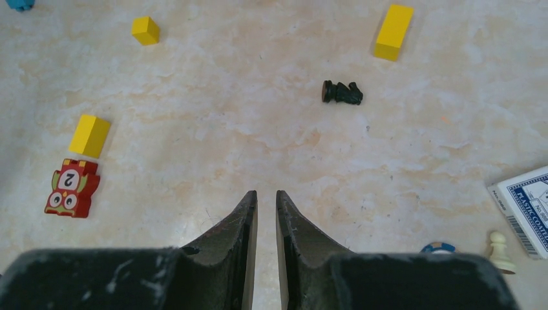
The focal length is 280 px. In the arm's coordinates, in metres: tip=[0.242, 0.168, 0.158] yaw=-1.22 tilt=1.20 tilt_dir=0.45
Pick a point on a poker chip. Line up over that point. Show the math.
Poker chip: at (438, 247)
Spot straight below the gripper: (302, 221)
Error right in the image ≈ 0.123 m
Error up in the image ≈ -0.025 m
Image right, in the arm's axes = (cos(yaw), sin(yaw)) = (cos(-1.22), sin(-1.22)) = (0.344, -0.939)
Image up, in the arm's axes = (-sin(yaw), cos(yaw)) = (0.939, 0.344)
Move = error right × image right + error up × image up = 0.123 × (0.344, -0.939) + (-0.025) × (0.939, 0.344) = (0.019, -0.124) m
Target = tip + move = (0.242, 0.168) + (0.019, -0.124) = (0.261, 0.044) m
Length of the move = √(0.019² + (-0.124)²) = 0.125 m
Lined up before moving (within 0.02 m)? 0.125 ≥ 0.02, so no
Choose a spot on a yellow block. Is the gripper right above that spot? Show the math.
Yellow block: at (391, 37)
Spot straight below the gripper: (302, 221)
Error right in the image ≈ 0.101 m
Error up in the image ≈ 0.181 m
Image right, in the arm's axes = (cos(yaw), sin(yaw)) = (cos(-1.22), sin(-1.22)) = (0.344, -0.939)
Image up, in the arm's axes = (-sin(yaw), cos(yaw)) = (0.939, 0.344)
Move = error right × image right + error up × image up = 0.101 × (0.344, -0.939) + 0.181 × (0.939, 0.344) = (0.205, -0.033) m
Target = tip + move = (0.242, 0.168) + (0.205, -0.033) = (0.447, 0.135) m
Length of the move = √(0.205² + (-0.033)²) = 0.208 m
Lined up (within 0.02 m)? 0.208 ≥ 0.02, so no
